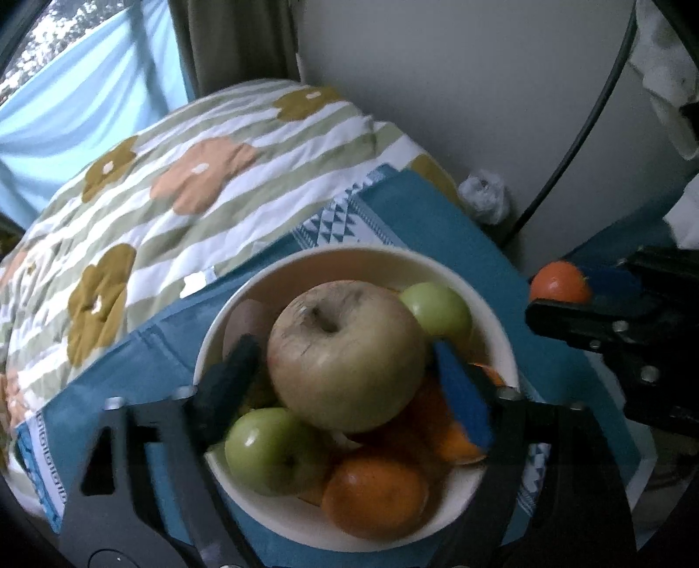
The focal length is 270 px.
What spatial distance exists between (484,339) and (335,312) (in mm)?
112

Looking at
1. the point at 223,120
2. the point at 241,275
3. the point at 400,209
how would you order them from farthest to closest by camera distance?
the point at 223,120
the point at 400,209
the point at 241,275

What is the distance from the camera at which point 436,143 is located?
2.462 feet

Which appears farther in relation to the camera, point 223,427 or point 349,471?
point 349,471

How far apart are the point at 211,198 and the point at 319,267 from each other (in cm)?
46.7

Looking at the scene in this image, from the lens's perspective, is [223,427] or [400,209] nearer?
[223,427]

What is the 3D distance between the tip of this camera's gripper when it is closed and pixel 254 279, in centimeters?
7.7

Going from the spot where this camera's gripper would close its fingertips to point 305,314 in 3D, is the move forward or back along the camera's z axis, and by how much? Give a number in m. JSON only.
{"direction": "back", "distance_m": 0.028}

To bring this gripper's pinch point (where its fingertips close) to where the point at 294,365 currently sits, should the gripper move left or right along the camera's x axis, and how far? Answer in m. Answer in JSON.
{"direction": "left", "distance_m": 0.019}

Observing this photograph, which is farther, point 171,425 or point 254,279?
point 254,279

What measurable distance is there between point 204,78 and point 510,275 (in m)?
1.298

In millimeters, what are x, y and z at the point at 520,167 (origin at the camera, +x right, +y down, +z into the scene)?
(452, -261, 562)

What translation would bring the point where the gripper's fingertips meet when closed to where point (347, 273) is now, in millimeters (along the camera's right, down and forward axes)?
(0, -31, 58)

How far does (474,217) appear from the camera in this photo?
2.115ft

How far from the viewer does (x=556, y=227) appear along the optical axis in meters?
0.560

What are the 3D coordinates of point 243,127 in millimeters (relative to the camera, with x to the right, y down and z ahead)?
(-299, -400, 655)

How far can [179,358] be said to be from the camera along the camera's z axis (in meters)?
0.170

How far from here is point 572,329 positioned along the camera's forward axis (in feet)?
0.261

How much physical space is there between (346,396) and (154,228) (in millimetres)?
582

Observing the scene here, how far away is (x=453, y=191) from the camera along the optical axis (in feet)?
1.694

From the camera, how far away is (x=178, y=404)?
6.2cm

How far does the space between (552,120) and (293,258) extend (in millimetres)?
647

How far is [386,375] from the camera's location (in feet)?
0.293

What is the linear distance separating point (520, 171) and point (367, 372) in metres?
0.718

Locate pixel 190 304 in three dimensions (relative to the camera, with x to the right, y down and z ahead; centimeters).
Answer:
(-13.1, 3.1, 19.5)

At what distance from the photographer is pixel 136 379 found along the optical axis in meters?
0.156

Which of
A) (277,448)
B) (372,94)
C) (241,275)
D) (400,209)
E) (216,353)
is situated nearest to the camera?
(277,448)
